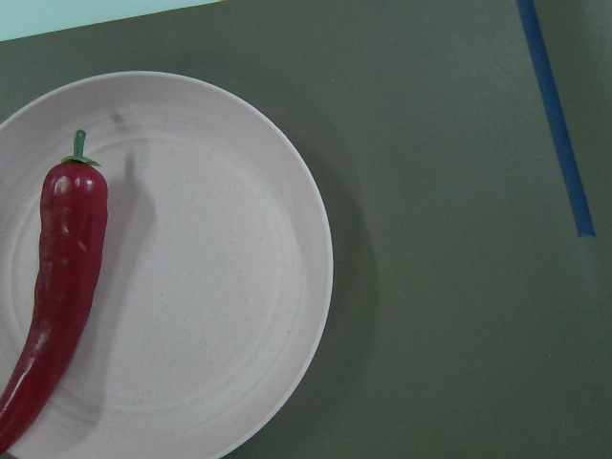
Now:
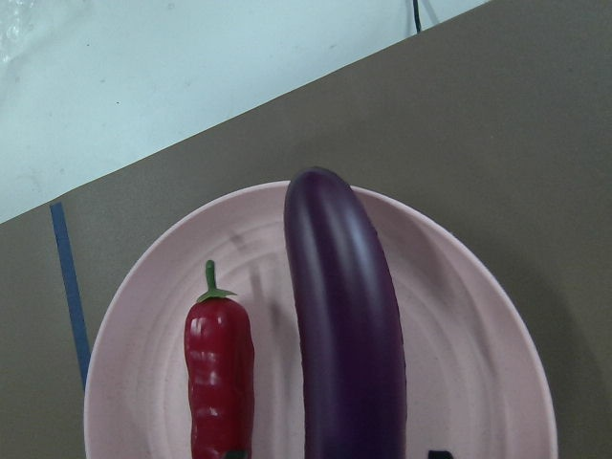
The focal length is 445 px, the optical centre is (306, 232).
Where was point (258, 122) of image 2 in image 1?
[148, 28]
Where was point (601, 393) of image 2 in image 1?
[373, 277]
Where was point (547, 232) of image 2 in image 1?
[359, 159]
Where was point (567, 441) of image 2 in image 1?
[345, 309]
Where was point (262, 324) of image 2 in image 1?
[121, 198]
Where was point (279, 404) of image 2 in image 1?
[125, 265]
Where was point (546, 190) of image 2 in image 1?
[364, 128]
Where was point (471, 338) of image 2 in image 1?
[290, 225]
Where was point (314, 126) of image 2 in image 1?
[196, 42]
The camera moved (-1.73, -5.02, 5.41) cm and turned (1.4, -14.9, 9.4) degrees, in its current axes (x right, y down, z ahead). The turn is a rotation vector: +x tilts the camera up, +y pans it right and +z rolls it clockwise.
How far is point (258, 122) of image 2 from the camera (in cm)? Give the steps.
Match in image 1: (148, 28)
Lens distortion: small
Corrected for the turn = (148, 28) rotated by (-1.4, 14.9, -9.4) degrees = (243, 71)
Shift in y = 71 − 122 = -51 px
Pixels from centre = 71 − 232 = -161 px
Depth = (focal length × move down − pixels from centre × move ahead) ÷ shift = (445 × (-5.02) − (-161) × 5.41) ÷ (-51) = (-2233.9 − (-871.01)) ÷ (-51) = -1362.89 ÷ (-51) = 26.7 cm
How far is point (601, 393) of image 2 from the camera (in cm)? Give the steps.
Match in image 1: (373, 277)
Lens distortion: small
Corrected for the turn = (373, 277) rotated by (-1.4, 14.9, -9.4) degrees = (507, 270)
Shift in y = 270 − 393 = -123 px
Pixels from centre = 270 − 232 = 38 px
Depth = (focal length × move down − pixels from centre × move ahead) ÷ shift = (445 × (-5.02) − 38 × 5.41) ÷ (-123) = (-2233.9 − 205.58) ÷ (-123) = -2439.48 ÷ (-123) = 19.8 cm
